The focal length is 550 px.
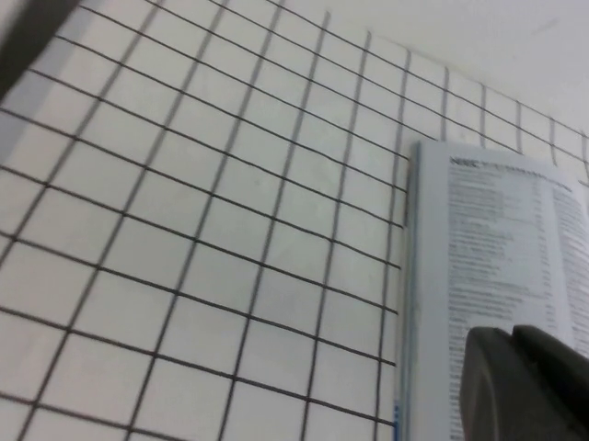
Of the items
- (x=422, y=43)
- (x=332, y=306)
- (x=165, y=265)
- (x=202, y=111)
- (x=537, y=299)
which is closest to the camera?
(x=165, y=265)

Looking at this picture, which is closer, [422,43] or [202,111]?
[202,111]

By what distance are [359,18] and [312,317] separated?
1.113ft

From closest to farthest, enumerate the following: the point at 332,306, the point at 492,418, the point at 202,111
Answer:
the point at 492,418
the point at 332,306
the point at 202,111

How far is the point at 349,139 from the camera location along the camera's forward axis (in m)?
0.480

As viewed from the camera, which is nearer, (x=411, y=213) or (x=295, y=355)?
(x=295, y=355)

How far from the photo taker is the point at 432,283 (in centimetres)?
43.7

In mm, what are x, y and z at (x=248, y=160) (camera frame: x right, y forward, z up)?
(-32, 422, 52)

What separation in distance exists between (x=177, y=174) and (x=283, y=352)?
144mm

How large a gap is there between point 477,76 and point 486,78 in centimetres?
1.0

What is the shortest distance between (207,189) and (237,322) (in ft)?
0.330

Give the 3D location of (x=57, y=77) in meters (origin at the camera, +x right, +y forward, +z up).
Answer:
(-0.163, 0.391, 0.105)

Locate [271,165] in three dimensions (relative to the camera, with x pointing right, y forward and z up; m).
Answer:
(-0.015, 0.429, 0.048)

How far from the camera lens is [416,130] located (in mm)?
525

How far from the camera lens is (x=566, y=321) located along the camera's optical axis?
0.473 meters

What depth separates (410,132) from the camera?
51.9cm

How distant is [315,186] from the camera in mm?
436

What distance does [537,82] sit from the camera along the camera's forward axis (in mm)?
602

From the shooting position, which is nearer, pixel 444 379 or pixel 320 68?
pixel 444 379

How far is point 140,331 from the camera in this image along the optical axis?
1.054 ft

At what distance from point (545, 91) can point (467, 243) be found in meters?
0.245

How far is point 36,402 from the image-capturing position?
11.14 inches

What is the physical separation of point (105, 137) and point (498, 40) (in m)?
0.408
